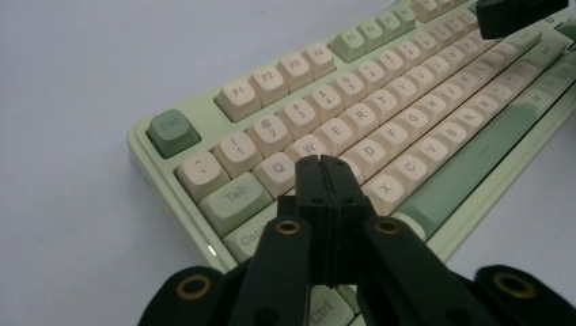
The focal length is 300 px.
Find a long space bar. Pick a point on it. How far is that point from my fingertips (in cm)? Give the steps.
Where the fingertips would meet: pixel (314, 180), depth ≈ 11.2 cm
Long space bar: pixel (428, 207), depth ≈ 13.3 cm
Forward = object depth - fingertip depth = 13.3 - 11.2 = 2.1 cm
Right of the fingertips ≈ 5.3 cm
Down from the fingertips ≈ 1.4 cm
Straight-line distance = √(forward² + right² + down²) = √(2.1² + 5.3² + 1.4²) = 5.9 cm
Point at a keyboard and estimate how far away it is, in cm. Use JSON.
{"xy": [435, 105], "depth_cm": 16.8}
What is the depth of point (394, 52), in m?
0.189
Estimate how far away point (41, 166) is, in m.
0.160
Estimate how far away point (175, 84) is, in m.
0.203
